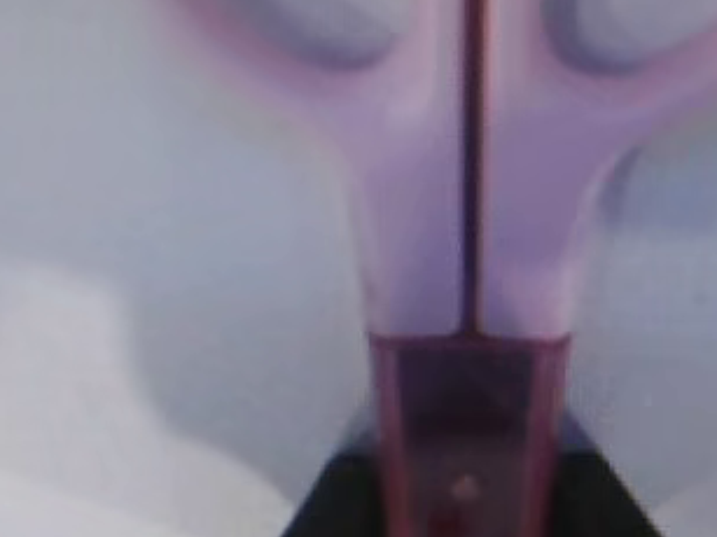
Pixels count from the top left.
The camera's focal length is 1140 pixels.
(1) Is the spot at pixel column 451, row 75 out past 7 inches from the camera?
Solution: no
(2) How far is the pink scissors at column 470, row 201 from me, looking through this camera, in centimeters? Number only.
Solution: 9.7
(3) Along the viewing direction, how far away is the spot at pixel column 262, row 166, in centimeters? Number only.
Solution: 10.1
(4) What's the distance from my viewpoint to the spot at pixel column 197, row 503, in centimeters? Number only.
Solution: 12.4
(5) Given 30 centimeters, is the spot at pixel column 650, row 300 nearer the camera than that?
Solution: yes
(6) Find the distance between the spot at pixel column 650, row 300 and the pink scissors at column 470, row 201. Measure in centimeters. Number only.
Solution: 2.1
